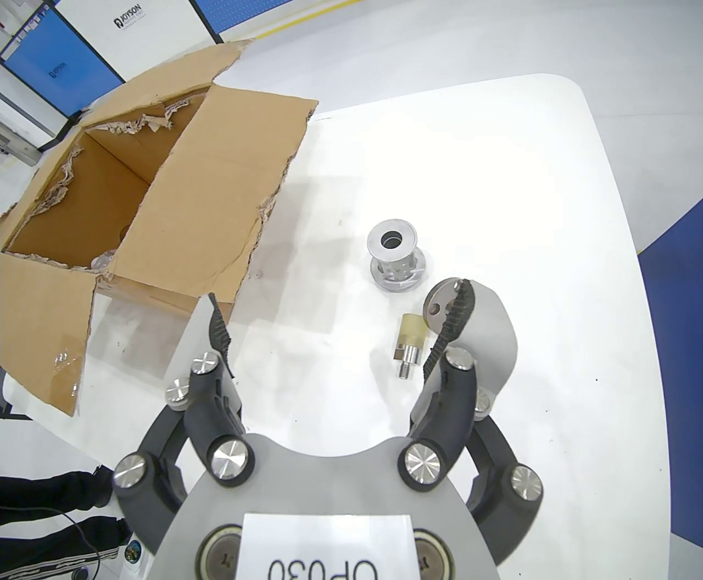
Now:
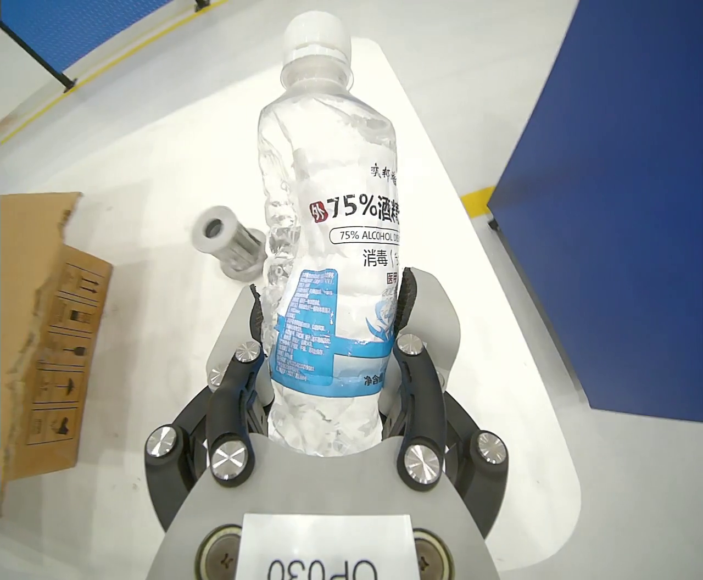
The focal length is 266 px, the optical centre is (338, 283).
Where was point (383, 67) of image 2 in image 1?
[578, 111]
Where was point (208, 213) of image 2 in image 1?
[389, 224]
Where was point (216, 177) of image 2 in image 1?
[378, 181]
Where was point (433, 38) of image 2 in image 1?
[594, 68]
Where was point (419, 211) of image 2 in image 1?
[591, 278]
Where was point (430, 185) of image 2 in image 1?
[610, 255]
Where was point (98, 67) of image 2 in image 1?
[251, 36]
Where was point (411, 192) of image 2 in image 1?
[586, 255]
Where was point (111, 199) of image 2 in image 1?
hidden
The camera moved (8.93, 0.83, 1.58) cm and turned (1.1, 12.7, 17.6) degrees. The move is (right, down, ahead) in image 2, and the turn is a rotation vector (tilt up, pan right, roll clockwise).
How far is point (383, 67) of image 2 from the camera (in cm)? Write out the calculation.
In image 1: (578, 111)
Lens distortion: too large to triangulate
Depth ~ 33.0 cm
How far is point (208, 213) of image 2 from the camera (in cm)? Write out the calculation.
In image 1: (389, 224)
Lens distortion: small
With the camera's turn undone = (389, 224) rotated by (-1.1, -12.7, -17.6) degrees = (311, 226)
Shift in x = 311 - 208 = 103 px
Pixels from centre = 311 - 338 = -27 px
Depth = (focal length * move right - pixels from centre * move ahead) / shift = (266 * 8.93 - (-27) * 1.58) / 103 = (2375.38 - (-42.66)) / 103 = 2418.04 / 103 = 23.5 cm
